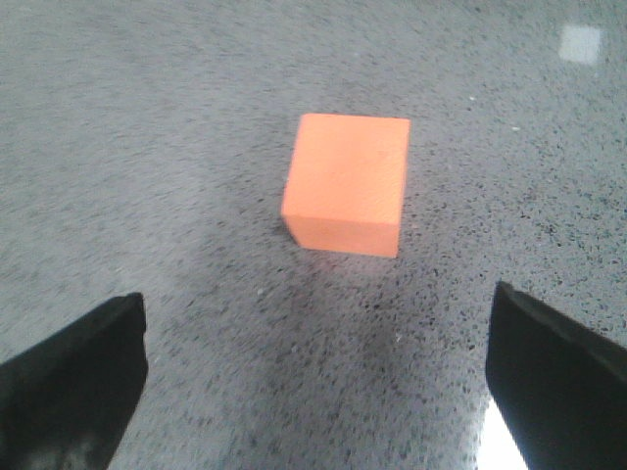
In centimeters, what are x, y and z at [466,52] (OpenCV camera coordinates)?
(10.5, -11.1, 33.4)

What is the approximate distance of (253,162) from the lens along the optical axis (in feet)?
1.083

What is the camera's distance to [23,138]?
36.7 cm

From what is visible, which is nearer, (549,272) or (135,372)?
(135,372)

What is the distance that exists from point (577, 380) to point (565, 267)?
0.226 meters

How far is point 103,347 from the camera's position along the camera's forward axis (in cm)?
8.0

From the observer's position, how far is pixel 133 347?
0.090 meters

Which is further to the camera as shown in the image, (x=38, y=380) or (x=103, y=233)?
(x=103, y=233)

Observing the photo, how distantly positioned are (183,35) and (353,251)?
22.3 centimetres

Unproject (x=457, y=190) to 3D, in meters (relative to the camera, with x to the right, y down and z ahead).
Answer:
(0.089, -0.014, 0.300)

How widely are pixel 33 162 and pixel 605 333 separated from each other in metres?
0.390

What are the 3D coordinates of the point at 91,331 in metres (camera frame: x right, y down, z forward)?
(-0.036, 0.019, 0.079)

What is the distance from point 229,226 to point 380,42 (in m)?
0.171

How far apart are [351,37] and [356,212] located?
0.564ft

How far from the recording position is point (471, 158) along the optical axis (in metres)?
0.306

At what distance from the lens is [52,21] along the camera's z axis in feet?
1.337

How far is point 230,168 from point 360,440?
0.614 feet

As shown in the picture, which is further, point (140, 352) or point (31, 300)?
point (31, 300)

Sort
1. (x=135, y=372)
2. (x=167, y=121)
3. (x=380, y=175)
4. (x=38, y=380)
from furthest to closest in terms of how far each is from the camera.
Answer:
(x=167, y=121) > (x=380, y=175) > (x=135, y=372) > (x=38, y=380)

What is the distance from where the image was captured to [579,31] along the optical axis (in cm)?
32.6

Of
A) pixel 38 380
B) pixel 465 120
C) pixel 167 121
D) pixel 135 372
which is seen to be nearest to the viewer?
pixel 38 380

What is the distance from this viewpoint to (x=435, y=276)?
0.932 ft

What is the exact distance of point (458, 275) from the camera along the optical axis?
0.282 metres
